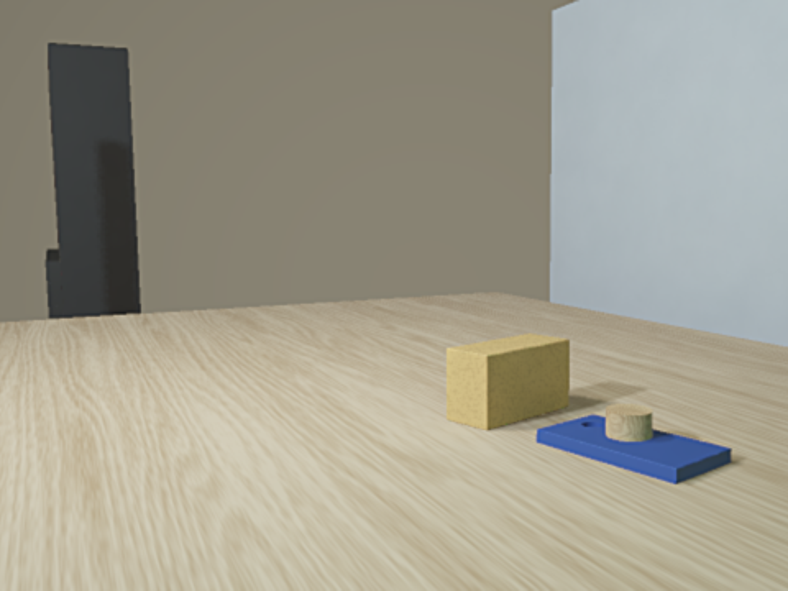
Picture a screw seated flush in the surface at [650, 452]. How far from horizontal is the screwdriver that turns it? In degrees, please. 89
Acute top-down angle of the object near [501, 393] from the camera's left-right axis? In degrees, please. 41
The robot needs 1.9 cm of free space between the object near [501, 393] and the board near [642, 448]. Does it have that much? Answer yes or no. yes
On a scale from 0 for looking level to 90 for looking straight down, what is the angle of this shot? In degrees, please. 6
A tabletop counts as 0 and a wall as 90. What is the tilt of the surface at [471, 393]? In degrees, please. 90
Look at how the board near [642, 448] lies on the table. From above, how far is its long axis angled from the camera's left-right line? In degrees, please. 53
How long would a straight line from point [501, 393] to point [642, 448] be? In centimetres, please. 11.2
